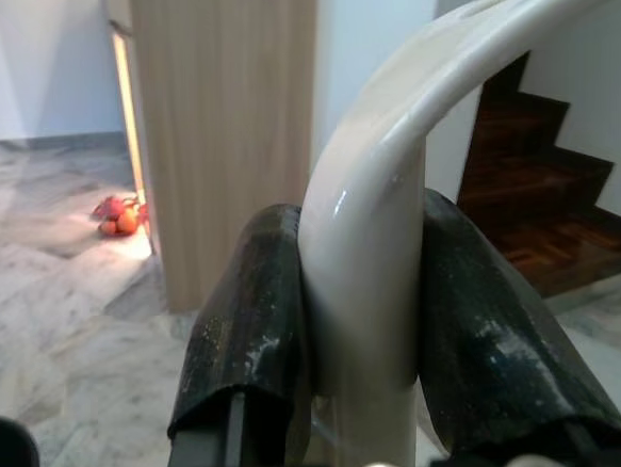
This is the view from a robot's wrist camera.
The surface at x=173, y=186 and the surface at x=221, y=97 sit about 0.265m from each other.
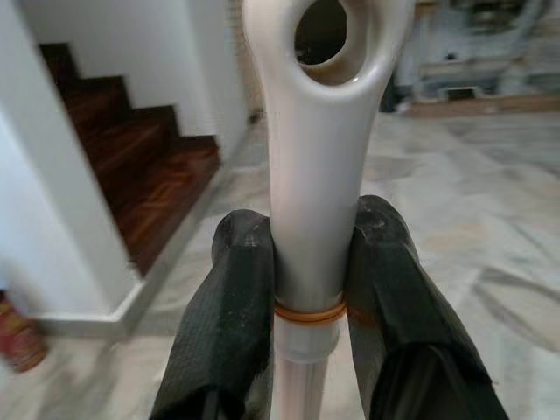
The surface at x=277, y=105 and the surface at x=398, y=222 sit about 0.047m from each other.
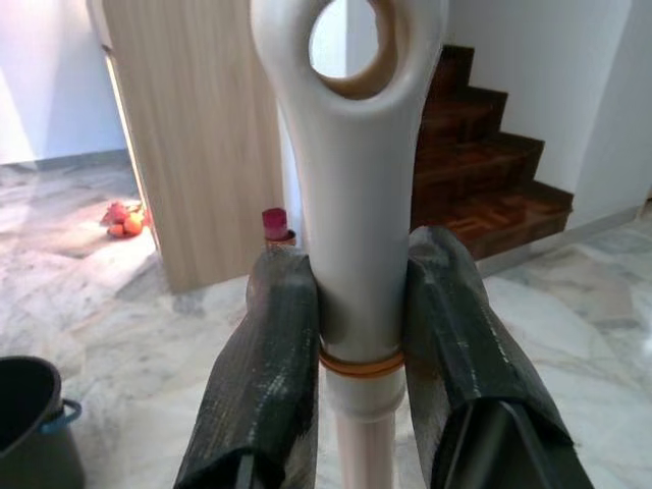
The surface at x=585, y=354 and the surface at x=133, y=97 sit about 1.455m from each other.
